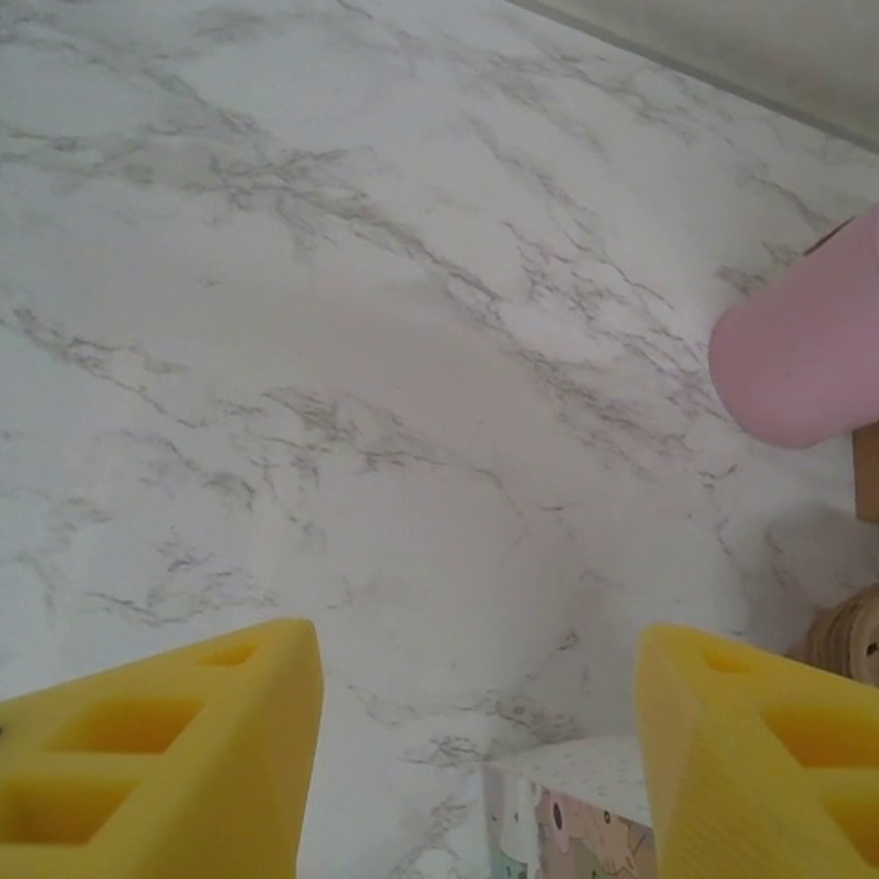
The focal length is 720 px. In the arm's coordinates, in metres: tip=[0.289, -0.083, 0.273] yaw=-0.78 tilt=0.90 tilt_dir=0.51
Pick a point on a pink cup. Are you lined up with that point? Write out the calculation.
Pink cup: pixel (834, 337)
Where the gripper would land, going straight down: (294, 682)
Error right in the picture: about 0.251 m
Error up in the picture: about 0.175 m
Picture right, in the arm's axes = (cos(yaw), sin(yaw)) = (cos(-0.78), sin(-0.78)) = (0.711, -0.703)
Picture up, in the arm's axes = (-sin(yaw), cos(yaw)) = (0.703, 0.711)
Move = error right * picture right + error up * picture up = 0.251 * (0.711, -0.703) + 0.175 * (0.703, 0.711) = (0.301, -0.052) m
New position = tip + move = (0.289, -0.083) + (0.301, -0.052) = (0.590, -0.135) m
Distance to move = sqrt(0.301^2 + (-0.052)^2) = 0.305 m
Lined up (within 0.02 m)? 0.305 >= 0.02, so no
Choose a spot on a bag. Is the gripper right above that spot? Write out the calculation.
Bag: pixel (585, 806)
Where the gripper would land, going straight down: (294, 682)
Error right in the picture: about 0.093 m
Error up in the picture: about -0.040 m
Picture right, in the arm's axes = (cos(yaw), sin(yaw)) = (cos(-0.78), sin(-0.78)) = (0.711, -0.703)
Picture up, in the arm's axes = (-sin(yaw), cos(yaw)) = (0.703, 0.711)
Move = error right * picture right + error up * picture up = 0.093 * (0.711, -0.703) + (-0.040) * (0.703, 0.711) = (0.038, -0.094) m
New position = tip + move = (0.289, -0.083) + (0.038, -0.094) = (0.327, -0.177) m
Distance to move = sqrt(0.038^2 + (-0.094)^2) = 0.101 m
Lined up (within 0.02 m)? 0.101 >= 0.02, so no
